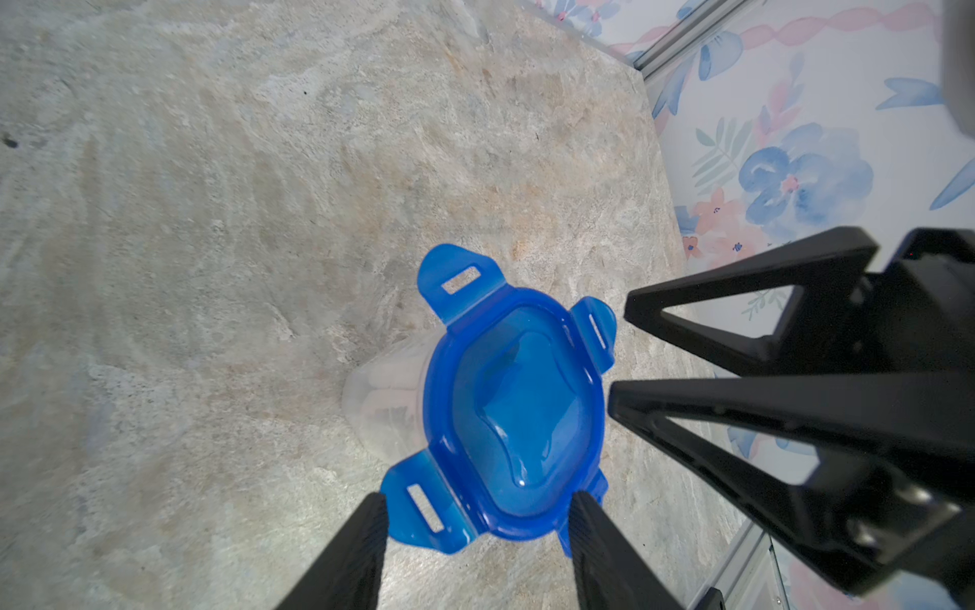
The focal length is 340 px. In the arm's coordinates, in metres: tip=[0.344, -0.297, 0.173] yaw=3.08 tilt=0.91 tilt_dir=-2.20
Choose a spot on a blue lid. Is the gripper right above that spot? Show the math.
Blue lid: pixel (512, 390)
Spot straight below the gripper: (464, 497)
Offset right in the image ~ 0.021 m
Offset up in the image ~ 0.029 m
Image right, in the arm's axes = (cos(yaw), sin(yaw)) = (cos(3.08), sin(3.08)) = (-0.998, 0.062)
Image up, in the arm's axes = (-sin(yaw), cos(yaw)) = (-0.062, -0.998)
Move = offset right * image right + offset up * image up = 0.021 * (-0.998, 0.062) + 0.029 * (-0.062, -0.998) = (-0.023, -0.028) m
Target = tip + move = (0.344, -0.297) + (-0.023, -0.028) = (0.321, -0.325) m
Distance to move = sqrt((-0.023)**2 + (-0.028)**2) = 0.036 m
Lined up (within 0.02 m)? 0.036 >= 0.02, so no
